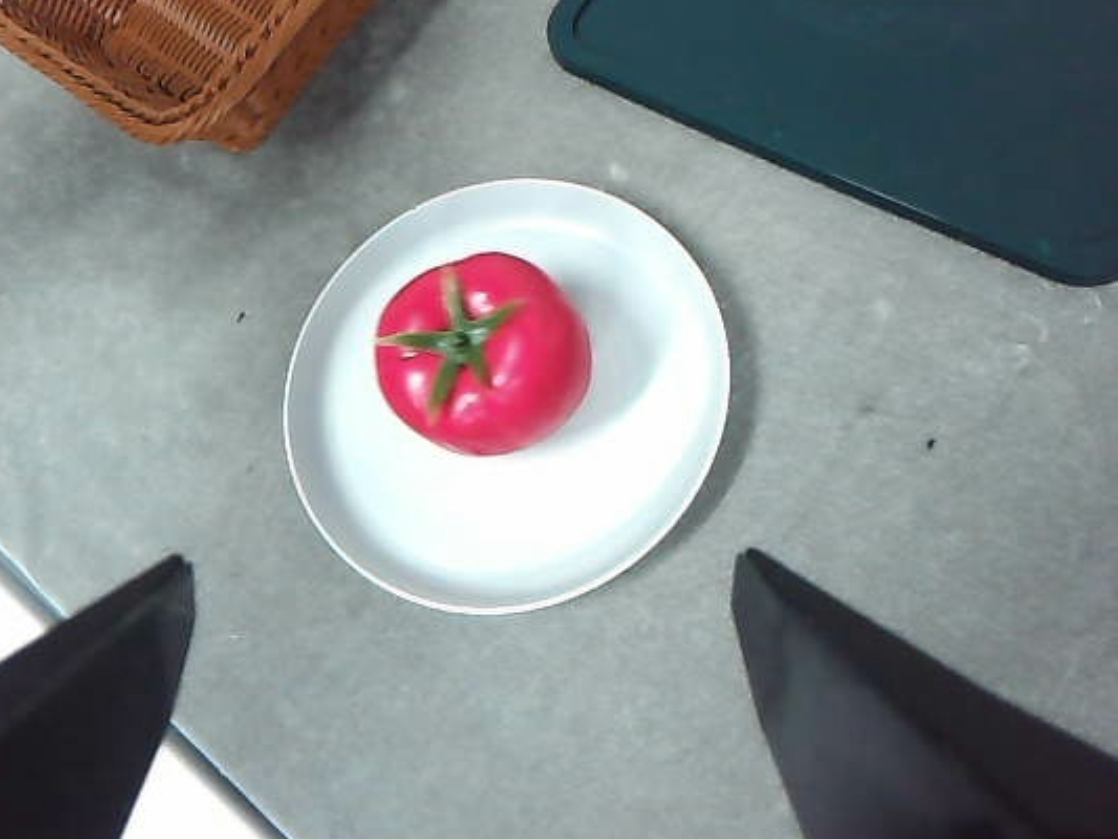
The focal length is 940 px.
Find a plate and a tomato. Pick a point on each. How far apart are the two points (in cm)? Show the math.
Plate: at (615, 485), depth ≈ 36.6 cm
Tomato: at (481, 353), depth ≈ 34.6 cm
Offset in the image plane ≈ 7.3 cm
Depth offset = 36.6 - 34.6 = 2.0 cm
Straight-line distance = sqrt(offset in the image plane^2 + depth offset^2) = sqrt(7.3^2 + 2.0^2) = 7.6 cm
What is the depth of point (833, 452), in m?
0.350
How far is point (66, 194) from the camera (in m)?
0.514
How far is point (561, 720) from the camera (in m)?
0.344
